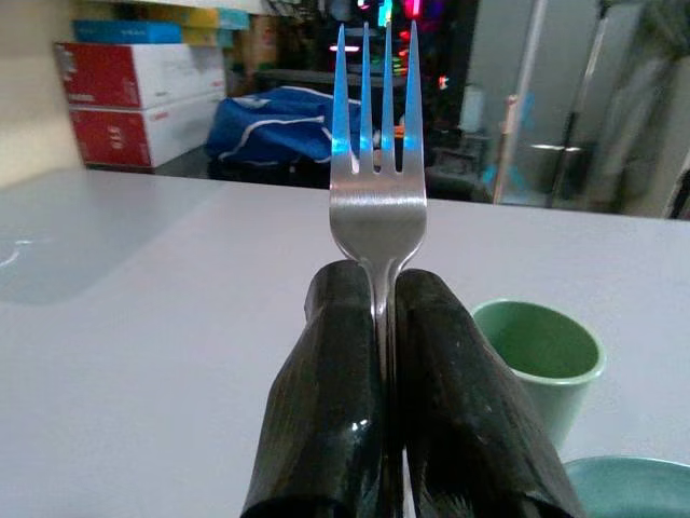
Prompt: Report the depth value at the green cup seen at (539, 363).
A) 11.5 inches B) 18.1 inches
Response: A

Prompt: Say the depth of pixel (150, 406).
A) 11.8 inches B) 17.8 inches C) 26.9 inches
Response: A

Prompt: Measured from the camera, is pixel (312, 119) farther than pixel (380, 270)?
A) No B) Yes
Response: B

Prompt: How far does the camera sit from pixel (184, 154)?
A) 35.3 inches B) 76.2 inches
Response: A

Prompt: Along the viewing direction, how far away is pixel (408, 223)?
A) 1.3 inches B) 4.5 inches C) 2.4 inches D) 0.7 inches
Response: B

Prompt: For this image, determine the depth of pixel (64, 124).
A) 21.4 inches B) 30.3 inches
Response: B

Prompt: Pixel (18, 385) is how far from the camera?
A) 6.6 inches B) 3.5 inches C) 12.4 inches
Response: C

